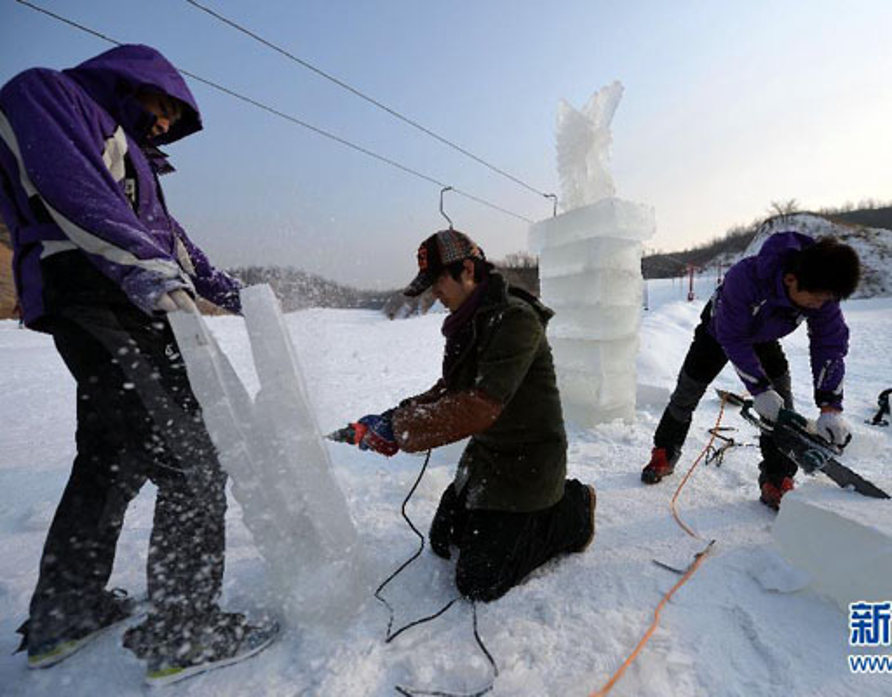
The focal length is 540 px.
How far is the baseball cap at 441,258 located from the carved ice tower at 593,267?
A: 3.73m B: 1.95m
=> B
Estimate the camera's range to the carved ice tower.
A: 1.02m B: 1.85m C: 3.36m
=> C
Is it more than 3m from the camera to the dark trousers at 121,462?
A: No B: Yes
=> A
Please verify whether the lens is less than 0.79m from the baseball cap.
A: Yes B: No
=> B
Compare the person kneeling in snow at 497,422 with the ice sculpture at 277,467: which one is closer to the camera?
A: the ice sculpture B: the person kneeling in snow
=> A
